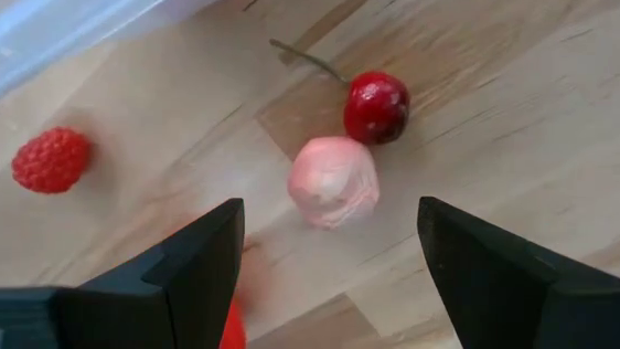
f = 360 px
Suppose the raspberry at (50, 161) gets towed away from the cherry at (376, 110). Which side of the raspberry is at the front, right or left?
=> left
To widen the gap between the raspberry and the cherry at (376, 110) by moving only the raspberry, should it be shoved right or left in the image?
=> left
